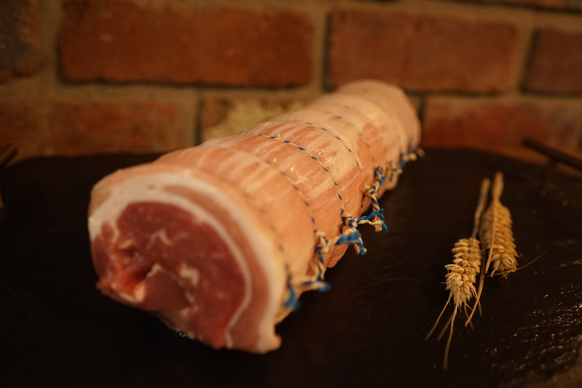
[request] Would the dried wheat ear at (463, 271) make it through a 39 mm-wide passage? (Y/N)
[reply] Y
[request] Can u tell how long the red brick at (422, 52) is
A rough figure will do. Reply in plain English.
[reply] 222 mm.
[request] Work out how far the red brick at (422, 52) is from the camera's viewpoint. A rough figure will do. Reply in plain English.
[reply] The red brick at (422, 52) sits about 717 mm away.
